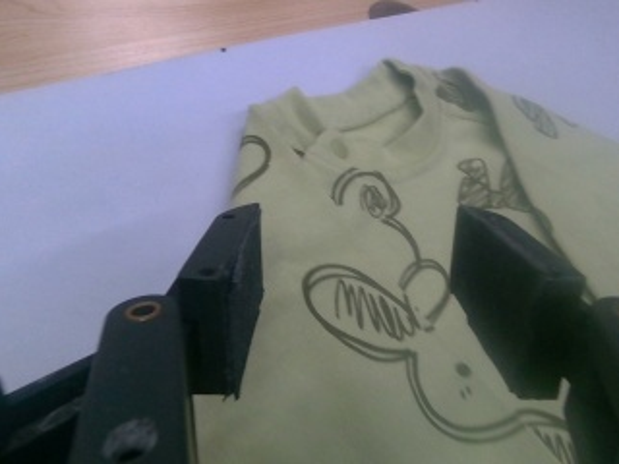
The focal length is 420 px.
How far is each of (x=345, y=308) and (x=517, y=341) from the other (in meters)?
0.07

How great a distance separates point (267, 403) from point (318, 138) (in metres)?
0.11

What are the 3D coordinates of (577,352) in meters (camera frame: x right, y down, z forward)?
(0.044, 0.020, 0.068)

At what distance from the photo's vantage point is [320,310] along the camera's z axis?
0.14 m

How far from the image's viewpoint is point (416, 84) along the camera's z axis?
0.22 metres

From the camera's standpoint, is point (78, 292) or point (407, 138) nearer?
point (78, 292)

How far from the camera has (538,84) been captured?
0.27 meters

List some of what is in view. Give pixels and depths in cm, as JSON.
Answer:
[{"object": "printed cloth", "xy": [409, 240], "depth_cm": 17.7}]

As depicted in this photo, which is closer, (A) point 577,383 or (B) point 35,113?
(A) point 577,383

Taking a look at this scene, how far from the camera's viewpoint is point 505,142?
212 millimetres

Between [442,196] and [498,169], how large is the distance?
0.04m

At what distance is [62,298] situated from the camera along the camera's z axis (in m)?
0.14

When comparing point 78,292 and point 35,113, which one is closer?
point 78,292

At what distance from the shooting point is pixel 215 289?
0.07m

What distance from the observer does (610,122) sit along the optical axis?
26.0cm

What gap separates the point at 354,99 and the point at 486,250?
0.14 metres

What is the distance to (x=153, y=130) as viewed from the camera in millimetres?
185

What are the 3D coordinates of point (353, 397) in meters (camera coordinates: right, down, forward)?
(0.014, 0.052, 0.132)
